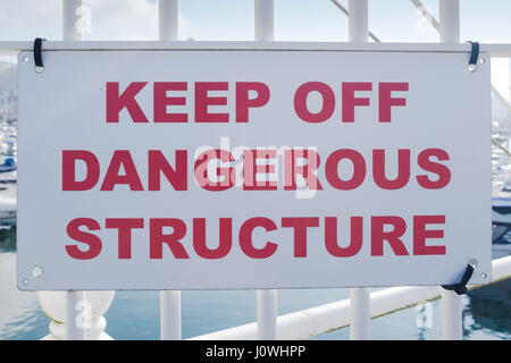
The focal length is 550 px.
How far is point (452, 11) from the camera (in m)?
0.716
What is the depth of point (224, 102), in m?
0.699
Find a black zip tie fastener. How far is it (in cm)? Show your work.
Location: (39, 55)
Endpoints: (38, 38), (39, 72)
Span in the image = sqrt((39 - 38)**2 + (72 - 38)**2) = 34 px
Real span ~ 4.3 cm
Depth = focal length * real span / span in the image = 550 * 4.3 / 34 = 69.6 cm
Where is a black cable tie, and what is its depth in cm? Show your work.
Location: (462, 283)
Endpoints: (454, 290), (472, 267)
Span in the image = sqrt((472 - 454)**2 + (290 - 267)**2) = 29 px
Real span ~ 3.9 cm
Depth = focal length * real span / span in the image = 550 * 3.9 / 29 = 74.0 cm
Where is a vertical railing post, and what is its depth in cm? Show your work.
Location: (359, 313)
Endpoints: (359, 339), (360, 287)
Span in the image = sqrt((360 - 359)**2 + (339 - 287)**2) = 52 px
Real span ~ 6.8 cm
Depth = focal length * real span / span in the image = 550 * 6.8 / 52 = 71.9 cm
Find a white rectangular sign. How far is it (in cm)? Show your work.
Location: (253, 168)
Endpoints: (18, 171), (488, 165)
Span in the image = sqrt((488 - 18)**2 + (171 - 165)**2) = 470 px
Real span ~ 59.7 cm
Depth = focal length * real span / span in the image = 550 * 59.7 / 470 = 69.9 cm
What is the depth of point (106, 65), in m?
0.696
